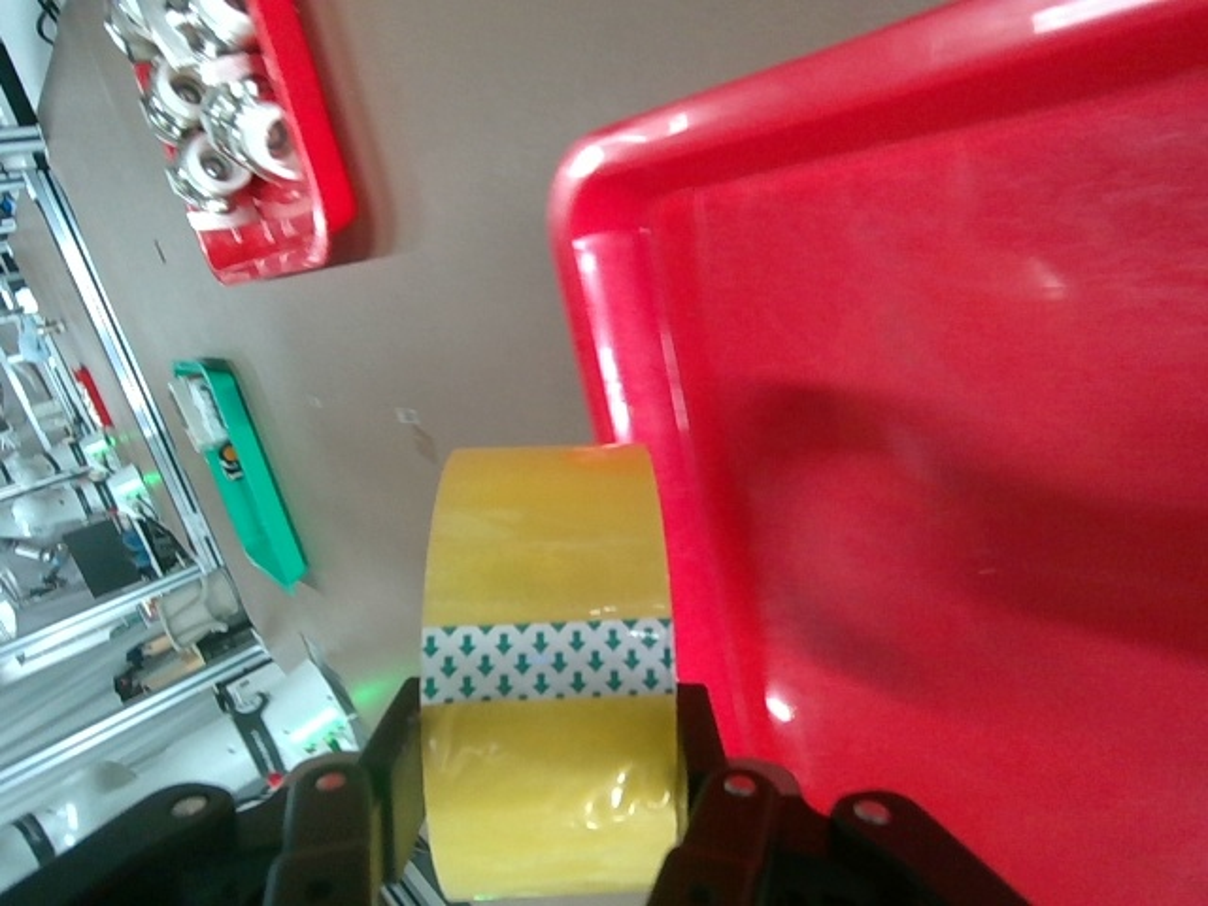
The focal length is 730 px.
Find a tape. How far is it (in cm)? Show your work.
Position in the image: (548, 725)
Opposite edges: (424, 677), (673, 665)
Size in the image = √((673 - 424)² + (677 - 665)²) = 249 px
Physical size ≈ 4.8 cm
Distance = focal length · physical size / size in the image = 730 · 4.8 / 249 = 14.1 cm
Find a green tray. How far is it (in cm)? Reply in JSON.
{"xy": [278, 561], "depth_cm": 101.6}
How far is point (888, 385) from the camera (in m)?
0.221
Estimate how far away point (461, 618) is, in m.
0.142
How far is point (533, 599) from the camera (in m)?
0.143
